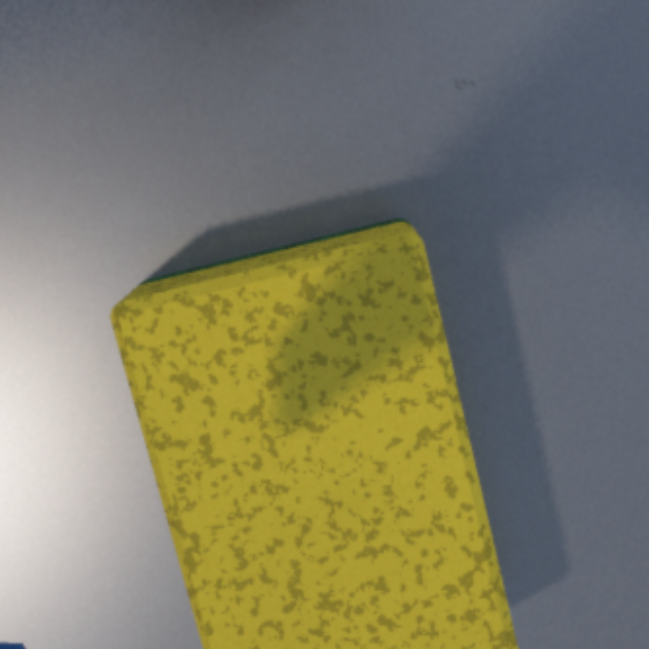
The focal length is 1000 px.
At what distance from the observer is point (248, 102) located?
0.195 meters

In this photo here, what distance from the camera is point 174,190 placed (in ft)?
0.652

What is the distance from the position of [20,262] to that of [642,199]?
0.411 feet

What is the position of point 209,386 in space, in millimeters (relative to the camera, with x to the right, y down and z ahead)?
(-20, 11, 178)

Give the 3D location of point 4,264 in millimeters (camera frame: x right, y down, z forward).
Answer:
(-65, -12, 202)

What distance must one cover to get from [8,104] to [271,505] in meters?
0.094

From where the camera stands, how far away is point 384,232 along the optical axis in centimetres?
18.1

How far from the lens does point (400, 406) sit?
0.587 ft

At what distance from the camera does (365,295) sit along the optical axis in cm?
17.5

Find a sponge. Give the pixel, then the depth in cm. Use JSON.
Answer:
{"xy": [318, 482], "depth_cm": 18.2}

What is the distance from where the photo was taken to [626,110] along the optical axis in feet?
0.640

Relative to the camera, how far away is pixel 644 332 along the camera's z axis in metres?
0.204

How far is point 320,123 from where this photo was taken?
0.643 feet
